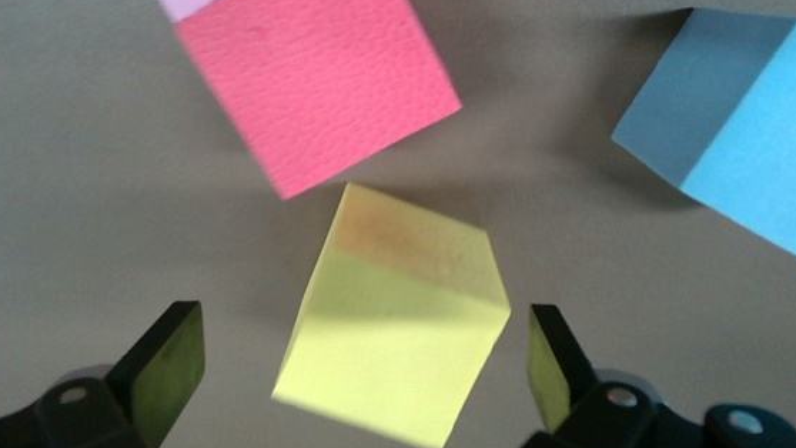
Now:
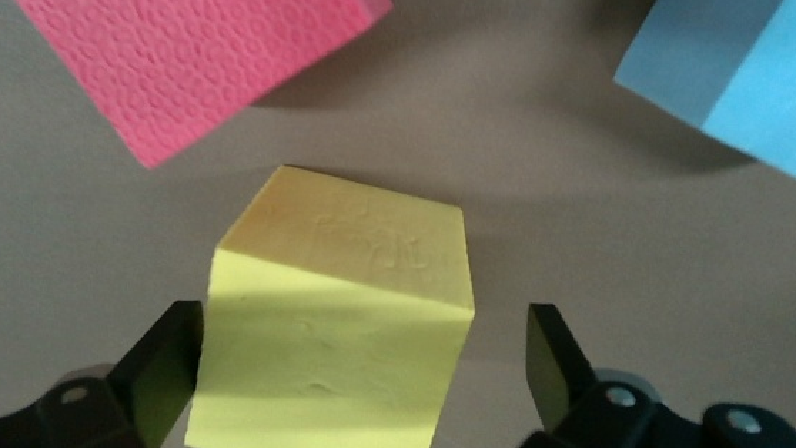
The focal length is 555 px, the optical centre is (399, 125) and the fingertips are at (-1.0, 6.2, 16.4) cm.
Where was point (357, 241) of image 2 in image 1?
[421, 252]
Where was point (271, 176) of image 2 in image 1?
[344, 191]
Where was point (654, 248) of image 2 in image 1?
[632, 267]
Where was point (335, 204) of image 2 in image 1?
[397, 220]
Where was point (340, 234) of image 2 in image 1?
[407, 245]
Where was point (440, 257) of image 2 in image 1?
[479, 269]
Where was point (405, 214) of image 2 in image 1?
[449, 233]
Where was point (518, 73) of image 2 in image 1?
[539, 126]
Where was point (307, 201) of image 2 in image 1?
[377, 216]
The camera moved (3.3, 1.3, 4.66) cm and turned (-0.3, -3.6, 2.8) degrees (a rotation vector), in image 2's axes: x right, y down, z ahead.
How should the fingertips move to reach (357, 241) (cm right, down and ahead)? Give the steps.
Same point in image 1: (421, 252)
Lens distortion: small
Corrected for the turn = (421, 252) rotated by (0.3, 3.6, -2.8) degrees = (462, 247)
Shift in x = 462 - 357 = 105 px
Pixels from centre = 462 - 399 = 63 px
Depth = (focal length × move right - pixels from centre × move ahead) / shift = (555 × 3.3 - 63 × 4.66) / 105 = (1831.5 - 293.58) / 105 = 1537.92 / 105 = 14.6 cm
Right of the camera = (x - centre x) × depth / focal length = (357 - 399) × 14.6 / 555 = -1.1 cm
Down from the camera = (y - centre y) × depth / focal length = (241 - 125) × 14.6 / 555 = 3.1 cm
From the fingertips = (right, down, depth) - fingertips = (-1.1, 3.1, 14.6) - (-1.0, 6.2, 16.4) = (-0.1, -3.1, -1.8) cm
If I closed now, would that point be between the fingertips? no
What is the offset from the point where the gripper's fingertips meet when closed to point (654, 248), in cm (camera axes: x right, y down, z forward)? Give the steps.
Same point in image 1: (632, 267)
Lens distortion: small
Corrected for the turn = (632, 267) rotated by (0.3, 3.6, -2.8) degrees = (681, 255)
Shift in x = 681 - 654 = 27 px
Pixels from centre = 681 - 399 = 282 px
Depth = (focal length × move right - pixels from centre × move ahead) / shift = (555 × 3.3 - 282 × 4.66) / 27 = (1831.5 - 1314.12) / 27 = 517.38 / 27 = 19.2 cm
Right of the camera = (x - centre x) × depth / focal length = (654 - 399) × 19.2 / 555 = 8.8 cm
Down from the camera = (y - centre y) × depth / focal length = (248 - 125) × 19.2 / 555 = 4.3 cm
From the fingertips = (right, down, depth) - fingertips = (8.8, 4.3, 19.2) - (-1.0, 6.2, 16.4) = (9.8, -1.9, 2.8) cm
If I closed now, would that point be between the fingertips? no
